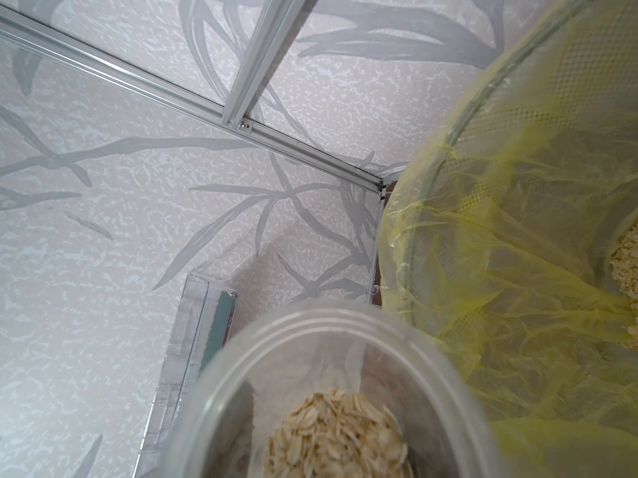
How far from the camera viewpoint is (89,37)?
429mm

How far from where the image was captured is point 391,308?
187 millimetres

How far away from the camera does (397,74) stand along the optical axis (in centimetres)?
38.6

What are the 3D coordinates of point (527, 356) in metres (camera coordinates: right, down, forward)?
(0.165, 0.086, 0.206)

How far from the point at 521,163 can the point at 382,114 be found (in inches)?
12.76

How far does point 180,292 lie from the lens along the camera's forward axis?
1.725 feet

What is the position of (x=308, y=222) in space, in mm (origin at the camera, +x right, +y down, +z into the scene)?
(-26, -37, 657)

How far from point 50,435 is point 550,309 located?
69.8cm

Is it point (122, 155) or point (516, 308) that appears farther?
point (122, 155)

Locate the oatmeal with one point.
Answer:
(338, 439)

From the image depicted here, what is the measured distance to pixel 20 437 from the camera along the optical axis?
41.8 centimetres

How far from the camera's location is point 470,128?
6.89 inches

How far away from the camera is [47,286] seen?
43.7cm

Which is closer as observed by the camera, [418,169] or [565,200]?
[418,169]

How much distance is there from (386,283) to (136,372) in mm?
512

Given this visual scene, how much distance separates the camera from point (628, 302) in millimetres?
268

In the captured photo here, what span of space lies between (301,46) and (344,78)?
0.08 meters

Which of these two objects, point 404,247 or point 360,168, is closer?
point 404,247
